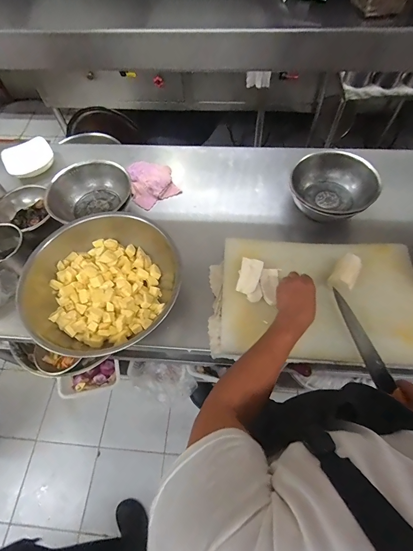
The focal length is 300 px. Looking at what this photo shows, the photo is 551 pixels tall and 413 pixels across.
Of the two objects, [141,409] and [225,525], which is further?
[141,409]

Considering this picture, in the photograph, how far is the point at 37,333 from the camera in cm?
58.8

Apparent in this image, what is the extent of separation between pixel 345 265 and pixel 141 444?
1.30 m

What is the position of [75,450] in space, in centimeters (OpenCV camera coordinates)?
(-61.7, 82.8, 140.3)

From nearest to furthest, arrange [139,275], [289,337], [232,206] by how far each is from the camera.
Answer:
[289,337] → [139,275] → [232,206]

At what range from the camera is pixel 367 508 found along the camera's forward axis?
19.8 centimetres

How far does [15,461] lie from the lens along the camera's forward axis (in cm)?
136.1

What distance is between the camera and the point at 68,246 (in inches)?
29.67

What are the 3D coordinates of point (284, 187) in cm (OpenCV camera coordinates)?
(24.0, -27.1, 91.9)

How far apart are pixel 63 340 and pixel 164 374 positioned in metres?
0.65

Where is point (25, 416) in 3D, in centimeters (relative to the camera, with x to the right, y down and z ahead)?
(-87.6, 67.9, 143.6)

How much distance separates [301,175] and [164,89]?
1.49 meters

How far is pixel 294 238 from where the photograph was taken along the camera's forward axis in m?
0.88

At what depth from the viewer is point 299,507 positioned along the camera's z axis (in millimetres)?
197

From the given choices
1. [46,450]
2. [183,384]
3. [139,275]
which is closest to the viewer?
[139,275]

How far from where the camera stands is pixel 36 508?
1.30 m

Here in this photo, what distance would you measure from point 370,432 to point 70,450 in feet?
4.99

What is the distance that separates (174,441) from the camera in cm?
138.4

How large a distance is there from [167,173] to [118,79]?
1.31 metres

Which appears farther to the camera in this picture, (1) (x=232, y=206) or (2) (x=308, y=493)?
(1) (x=232, y=206)

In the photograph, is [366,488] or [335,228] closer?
[366,488]

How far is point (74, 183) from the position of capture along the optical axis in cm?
84.2

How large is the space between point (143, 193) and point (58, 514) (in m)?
1.44
